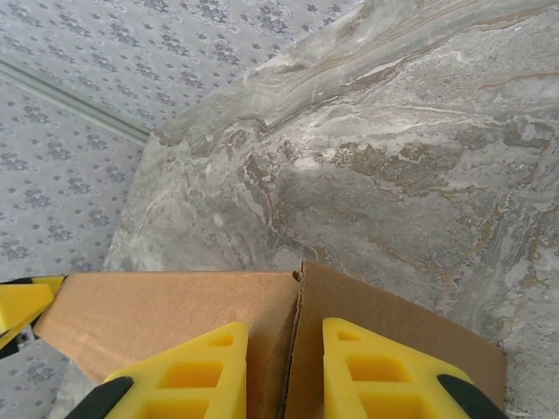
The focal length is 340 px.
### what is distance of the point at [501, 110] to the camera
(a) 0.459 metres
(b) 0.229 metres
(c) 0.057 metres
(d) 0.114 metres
b

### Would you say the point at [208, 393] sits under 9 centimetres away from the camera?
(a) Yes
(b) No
a

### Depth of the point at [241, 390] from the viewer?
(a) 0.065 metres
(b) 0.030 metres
a

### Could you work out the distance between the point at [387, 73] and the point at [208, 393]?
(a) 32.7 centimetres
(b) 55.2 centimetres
a

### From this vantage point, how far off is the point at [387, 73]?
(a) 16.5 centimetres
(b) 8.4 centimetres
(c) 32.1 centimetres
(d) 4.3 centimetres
c

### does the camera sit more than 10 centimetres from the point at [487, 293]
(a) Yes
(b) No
a

